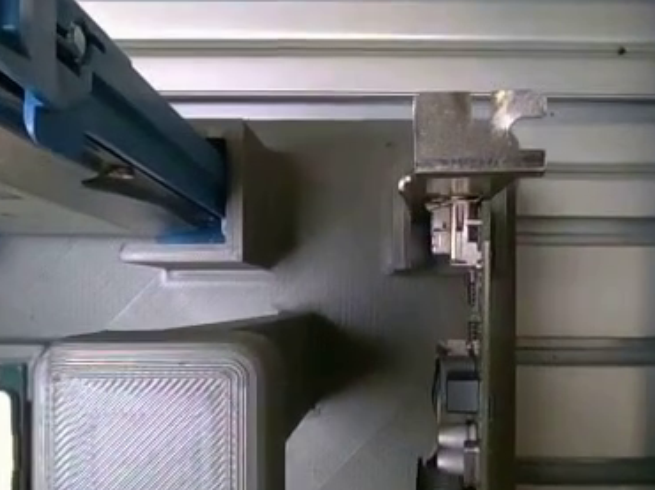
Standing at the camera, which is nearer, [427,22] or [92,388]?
[92,388]

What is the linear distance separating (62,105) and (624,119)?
0.180 metres

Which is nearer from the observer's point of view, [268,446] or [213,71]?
[268,446]

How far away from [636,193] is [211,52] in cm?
14.5

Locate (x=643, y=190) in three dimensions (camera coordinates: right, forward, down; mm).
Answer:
(102, 218, -18)

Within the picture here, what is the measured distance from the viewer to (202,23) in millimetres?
238

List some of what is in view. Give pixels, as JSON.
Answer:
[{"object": "grey ribbed plastic parts holder", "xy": [179, 276]}]

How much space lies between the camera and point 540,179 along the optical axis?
0.222m

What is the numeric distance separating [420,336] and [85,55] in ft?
0.460

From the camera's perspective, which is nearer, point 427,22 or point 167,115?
point 167,115

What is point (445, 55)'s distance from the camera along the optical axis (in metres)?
0.229

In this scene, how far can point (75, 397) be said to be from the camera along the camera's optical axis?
0.082 metres

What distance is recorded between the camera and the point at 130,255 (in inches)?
7.46

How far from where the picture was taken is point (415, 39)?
230 millimetres

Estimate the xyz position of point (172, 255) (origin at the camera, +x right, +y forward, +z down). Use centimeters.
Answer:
(-4.1, 19.1, 0.3)

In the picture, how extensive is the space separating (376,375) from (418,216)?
0.061m

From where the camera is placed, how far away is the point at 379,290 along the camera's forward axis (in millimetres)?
218

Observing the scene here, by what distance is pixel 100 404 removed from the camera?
0.082 meters
